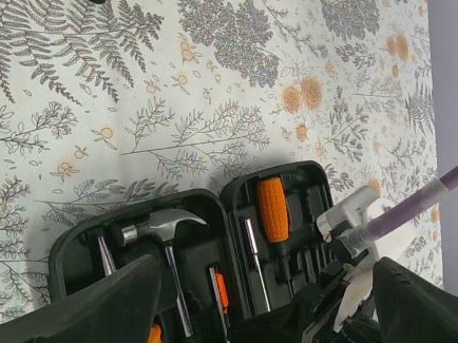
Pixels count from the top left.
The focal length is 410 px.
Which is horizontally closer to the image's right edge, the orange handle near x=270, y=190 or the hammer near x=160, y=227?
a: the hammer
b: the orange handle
b: the orange handle
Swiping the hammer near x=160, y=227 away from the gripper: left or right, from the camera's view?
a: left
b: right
a: left
